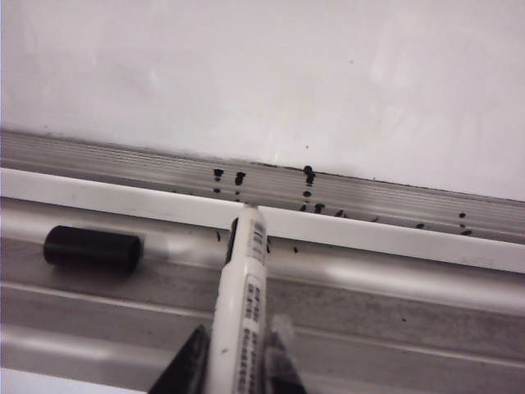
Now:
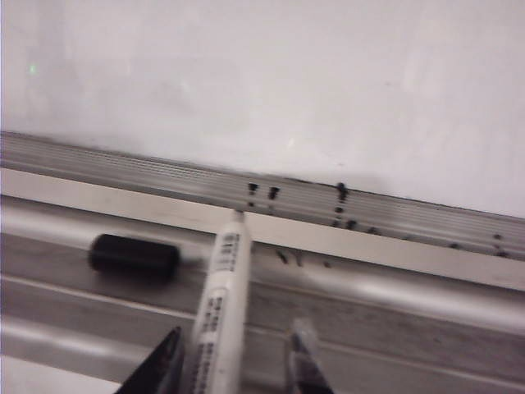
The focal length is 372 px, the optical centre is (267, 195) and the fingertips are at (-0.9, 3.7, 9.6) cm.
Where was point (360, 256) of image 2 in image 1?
[328, 240]
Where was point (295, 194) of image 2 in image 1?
[262, 179]
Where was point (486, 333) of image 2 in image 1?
[452, 310]
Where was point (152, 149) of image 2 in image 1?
[112, 136]
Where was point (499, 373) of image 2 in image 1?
[465, 349]
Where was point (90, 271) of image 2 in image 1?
[46, 265]
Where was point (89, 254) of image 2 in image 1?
[43, 248]
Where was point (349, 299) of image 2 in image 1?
[317, 282]
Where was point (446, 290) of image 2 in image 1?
[413, 270]
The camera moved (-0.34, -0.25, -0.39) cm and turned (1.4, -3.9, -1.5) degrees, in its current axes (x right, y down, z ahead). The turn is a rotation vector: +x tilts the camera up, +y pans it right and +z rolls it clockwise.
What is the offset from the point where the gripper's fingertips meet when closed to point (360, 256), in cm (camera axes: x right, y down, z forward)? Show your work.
Same point in image 1: (328, 240)
Lens distortion: small
Without the rotation = (328, 240) rotated by (-1.4, 3.9, 1.5) degrees = (353, 252)
Parallax in x = 353 - 360 = -7 px, too small to triangulate
Depth ≈ 16.0 cm
Right of the camera = (x - centre x) * depth / focal length = (360 - 267) * 16.0 / 372 = 4.0 cm
Down from the camera = (y - centre y) * depth / focal length = (256 - 195) * 16.0 / 372 = 2.6 cm
Offset = (right, down, depth) - fingertips = (4.0, 2.6, 16.0) - (-0.9, 3.7, 9.6) = (4.9, -1.1, 6.4) cm
Would closing now pinch that exact spot? no
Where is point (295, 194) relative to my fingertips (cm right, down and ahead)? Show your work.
Same point in image 1: (262, 179)
Lens distortion: small
Without the rotation = (262, 179) rotated by (-1.4, 3.9, 1.5) degrees = (288, 188)
Parallax in x = 288 - 295 = -7 px, too small to triangulate
Depth ≈ 15.8 cm
Right of the camera = (x - centre x) * depth / focal length = (295 - 267) * 15.8 / 372 = 1.2 cm
Down from the camera = (y - centre y) * depth / focal length = (194 - 195) * 15.8 / 372 = 0.0 cm
Offset = (right, down, depth) - fingertips = (1.2, 0.0, 15.8) - (-0.9, 3.7, 9.6) = (2.1, -3.7, 6.2) cm
Would closing now pinch that exact spot? no
